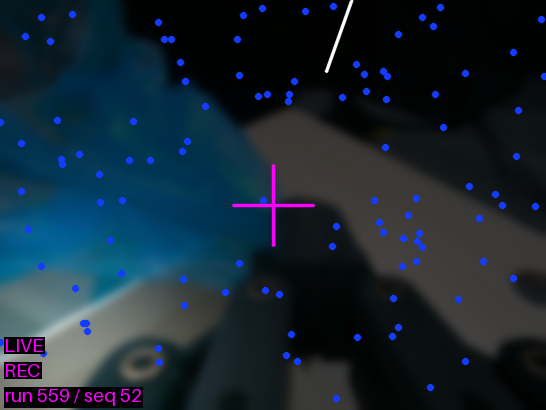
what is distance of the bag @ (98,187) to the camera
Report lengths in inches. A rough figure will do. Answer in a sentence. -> The bag @ (98,187) sits 5 in from the camera.
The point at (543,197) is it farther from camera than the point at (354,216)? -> Yes.
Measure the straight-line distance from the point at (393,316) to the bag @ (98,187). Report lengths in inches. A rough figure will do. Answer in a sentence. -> A straight line from the point at (393,316) to the bag @ (98,187) would be 4 in long.
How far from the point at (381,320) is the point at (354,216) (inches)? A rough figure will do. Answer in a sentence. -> The point at (381,320) lies at a distance from the point at (354,216) of about 19 in.
